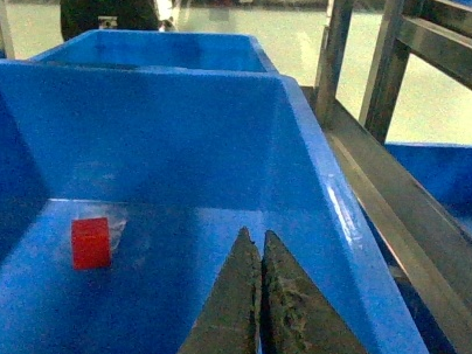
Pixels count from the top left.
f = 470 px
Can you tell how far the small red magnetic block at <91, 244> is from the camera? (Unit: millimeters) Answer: approx. 455 mm
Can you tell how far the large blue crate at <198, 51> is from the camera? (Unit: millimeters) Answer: approx. 961 mm
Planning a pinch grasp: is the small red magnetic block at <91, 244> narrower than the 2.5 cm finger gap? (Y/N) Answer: N
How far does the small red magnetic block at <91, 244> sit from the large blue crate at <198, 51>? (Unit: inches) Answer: approx. 23.0 in
